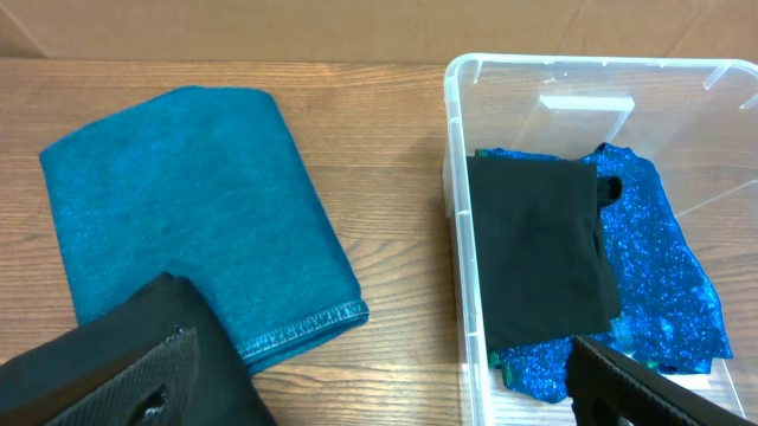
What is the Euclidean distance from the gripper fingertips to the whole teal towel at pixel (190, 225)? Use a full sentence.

The straight-line distance between the gripper tips and the whole teal towel at pixel (190, 225) is 11.8 inches.

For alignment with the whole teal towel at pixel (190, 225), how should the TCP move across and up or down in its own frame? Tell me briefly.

Go 6.7 inches left and 3.4 inches down.

